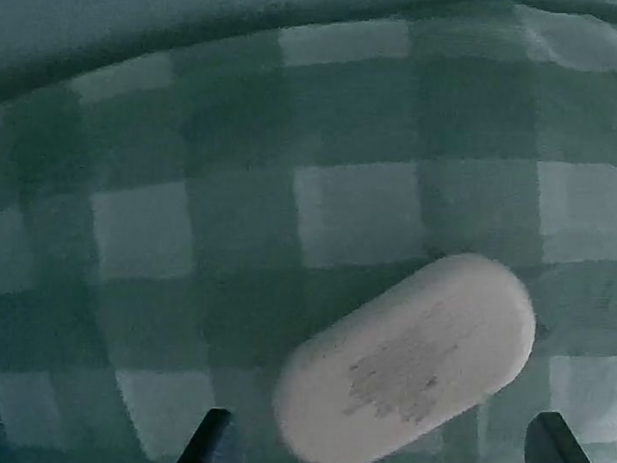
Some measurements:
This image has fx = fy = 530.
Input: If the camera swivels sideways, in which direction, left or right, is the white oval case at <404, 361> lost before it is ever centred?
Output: left
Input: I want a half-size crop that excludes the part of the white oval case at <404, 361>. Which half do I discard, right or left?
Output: right
